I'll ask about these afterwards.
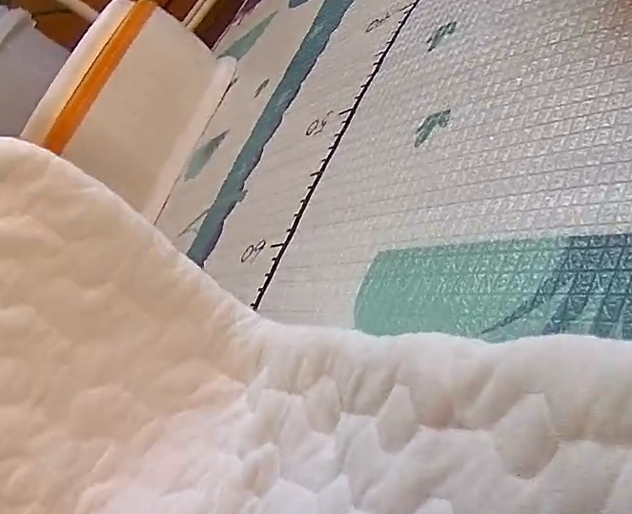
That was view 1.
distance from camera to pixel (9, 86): 102 centimeters.
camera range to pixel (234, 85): 83 centimeters.
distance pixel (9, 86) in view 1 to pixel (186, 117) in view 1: 40 centimeters.
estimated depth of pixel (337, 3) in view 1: 67 centimeters.
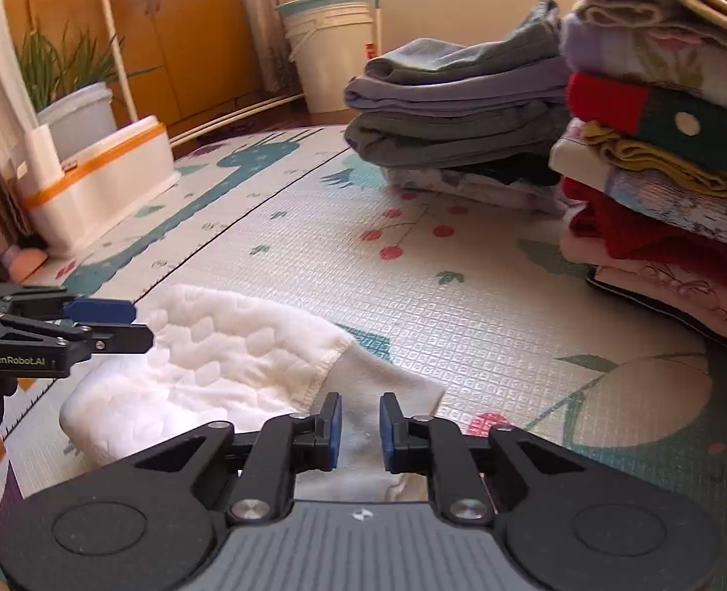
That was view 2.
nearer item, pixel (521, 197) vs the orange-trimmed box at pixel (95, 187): Pixel (521, 197).
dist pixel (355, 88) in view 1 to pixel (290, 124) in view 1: 9 centimeters.
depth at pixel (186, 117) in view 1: 84 centimeters.
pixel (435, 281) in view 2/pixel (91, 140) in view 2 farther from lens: Pixel (91, 140) in view 2.
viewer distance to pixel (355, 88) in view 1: 48 centimeters.
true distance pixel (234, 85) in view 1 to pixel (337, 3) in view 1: 20 centimeters.
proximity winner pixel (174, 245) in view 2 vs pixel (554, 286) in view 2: Pixel (554, 286) in view 2.
